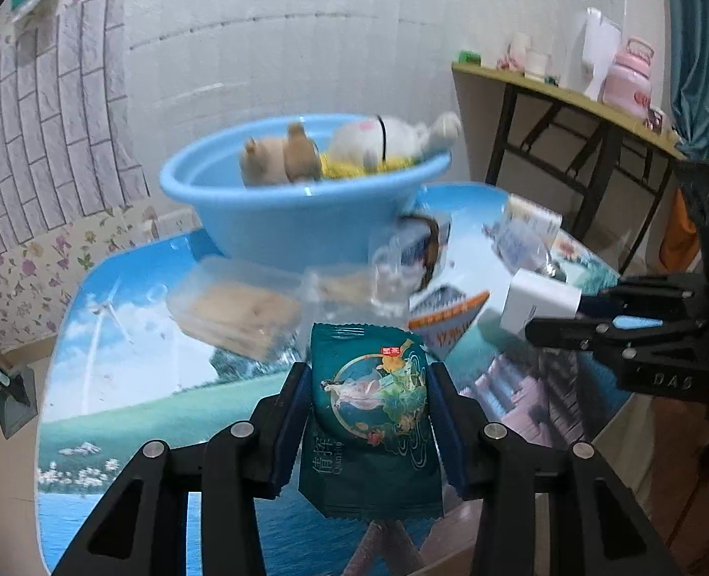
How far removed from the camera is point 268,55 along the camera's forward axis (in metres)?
0.56

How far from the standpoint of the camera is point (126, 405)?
0.511 ft

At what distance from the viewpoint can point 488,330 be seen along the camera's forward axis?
0.21m

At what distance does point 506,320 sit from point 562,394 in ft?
0.23

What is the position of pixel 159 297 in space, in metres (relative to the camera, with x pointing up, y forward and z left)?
(-0.008, 0.236, 0.173)

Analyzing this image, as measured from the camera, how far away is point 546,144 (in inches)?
40.31

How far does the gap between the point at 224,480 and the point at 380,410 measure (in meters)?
0.06

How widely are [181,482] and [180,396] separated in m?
0.12

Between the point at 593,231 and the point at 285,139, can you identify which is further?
the point at 593,231

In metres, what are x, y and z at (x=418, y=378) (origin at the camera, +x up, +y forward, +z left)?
(-0.035, 0.115, -0.025)

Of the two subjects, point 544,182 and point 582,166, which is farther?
point 544,182

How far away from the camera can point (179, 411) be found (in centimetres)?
15.8

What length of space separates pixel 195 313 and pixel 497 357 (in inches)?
8.84

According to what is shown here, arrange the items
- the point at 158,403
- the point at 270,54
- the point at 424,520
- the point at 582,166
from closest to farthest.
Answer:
the point at 424,520 → the point at 158,403 → the point at 270,54 → the point at 582,166

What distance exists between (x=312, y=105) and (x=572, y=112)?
822mm

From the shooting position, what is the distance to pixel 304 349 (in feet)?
0.65

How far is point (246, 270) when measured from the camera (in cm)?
22.8

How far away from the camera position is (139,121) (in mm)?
531

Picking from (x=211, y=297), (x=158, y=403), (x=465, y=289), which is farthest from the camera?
(x=465, y=289)

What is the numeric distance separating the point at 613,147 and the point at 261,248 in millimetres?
799

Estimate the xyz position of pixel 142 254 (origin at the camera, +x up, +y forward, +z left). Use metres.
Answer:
(0.038, 0.288, 0.240)

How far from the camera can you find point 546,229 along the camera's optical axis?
0.27 m

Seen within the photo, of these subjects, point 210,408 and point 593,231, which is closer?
point 210,408
